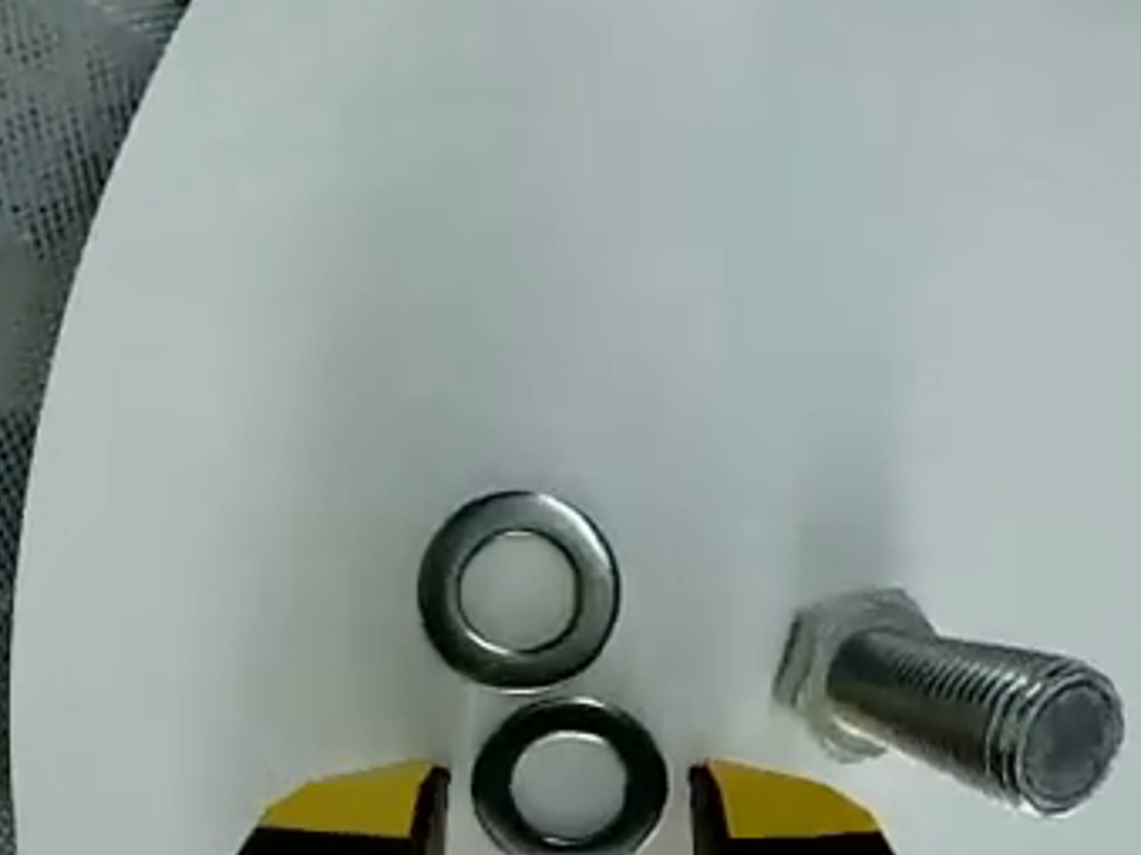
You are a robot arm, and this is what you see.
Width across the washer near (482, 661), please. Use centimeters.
3.6 centimeters

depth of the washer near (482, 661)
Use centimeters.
Roughly 12.6 centimeters.

